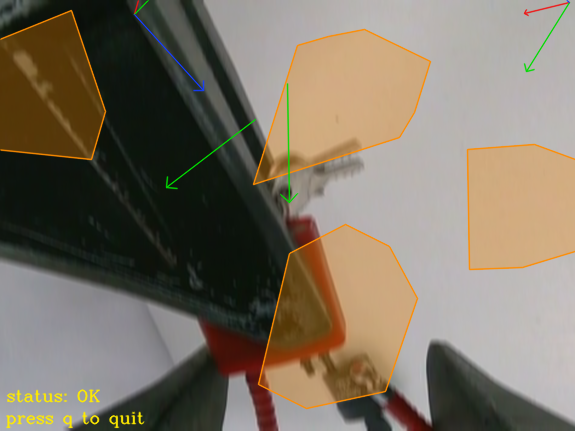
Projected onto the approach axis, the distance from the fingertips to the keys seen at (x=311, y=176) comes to 2 cm.
